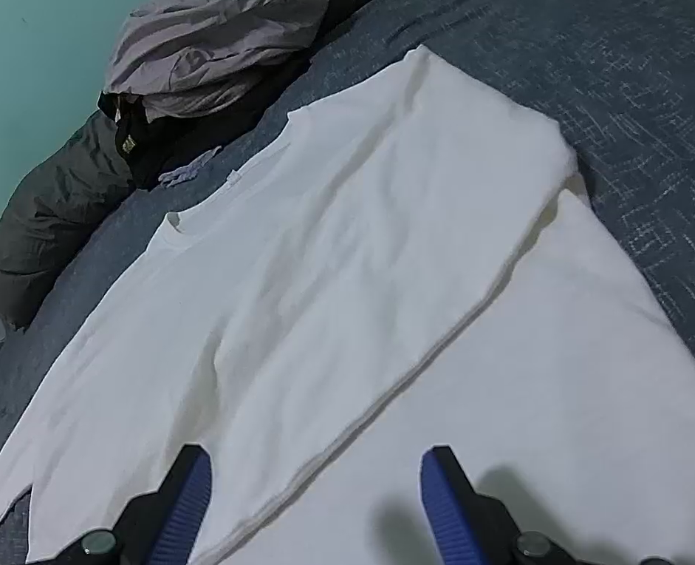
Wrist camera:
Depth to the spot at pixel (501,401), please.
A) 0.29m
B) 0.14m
B
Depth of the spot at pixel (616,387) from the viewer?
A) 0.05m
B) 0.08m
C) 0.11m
C
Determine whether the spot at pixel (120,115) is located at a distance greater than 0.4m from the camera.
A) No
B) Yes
B
